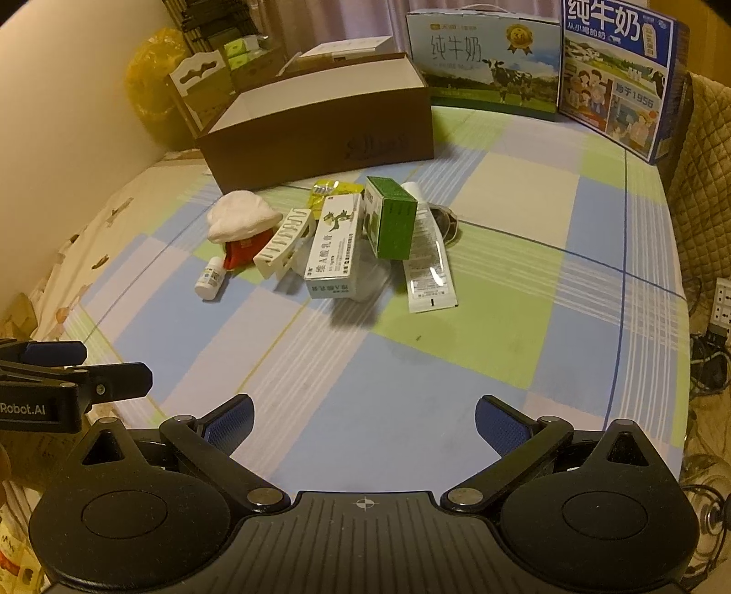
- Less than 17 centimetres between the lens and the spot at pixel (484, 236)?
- No
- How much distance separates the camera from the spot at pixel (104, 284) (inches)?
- 17.5 inches
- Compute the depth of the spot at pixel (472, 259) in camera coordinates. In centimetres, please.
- 33.8 centimetres
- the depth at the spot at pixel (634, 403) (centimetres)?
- 21.5 centimetres
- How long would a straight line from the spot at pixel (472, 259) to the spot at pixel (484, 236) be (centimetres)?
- 4.0 centimetres
